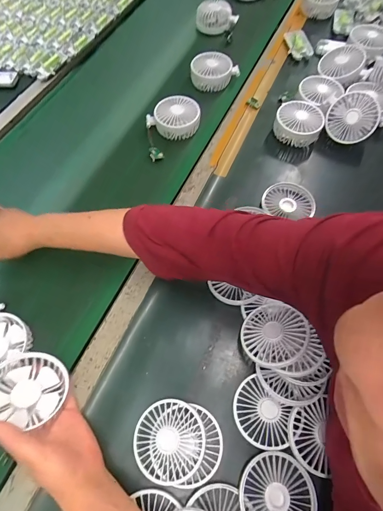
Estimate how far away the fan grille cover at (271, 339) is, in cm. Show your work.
Edges: (240, 334), (310, 334)
Physical span ≈ 9.3 cm
Span in the image = 310 − 240 = 70 px
Focal length ≈ 310 px
Distance from the camera = focal length × physical span / span in the image = 310 × 9.3 / 70 = 41.2 cm
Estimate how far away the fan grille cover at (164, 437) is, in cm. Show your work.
Edges: (169, 398), (169, 486)
Physical span ≈ 10.7 cm
Span in the image = 486 − 398 = 88 px
Distance from the camera = focal length × physical span / span in the image = 310 × 10.7 / 88 = 37.7 cm
